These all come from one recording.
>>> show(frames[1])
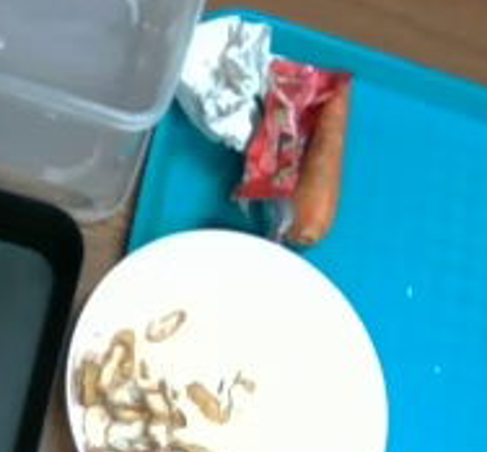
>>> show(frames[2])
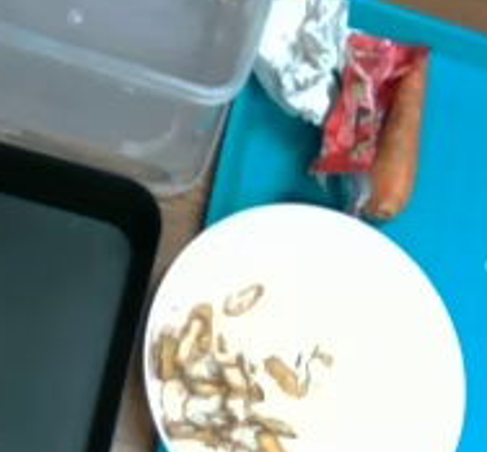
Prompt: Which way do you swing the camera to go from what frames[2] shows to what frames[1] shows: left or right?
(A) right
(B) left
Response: A

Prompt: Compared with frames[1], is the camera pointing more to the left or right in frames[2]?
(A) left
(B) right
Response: A

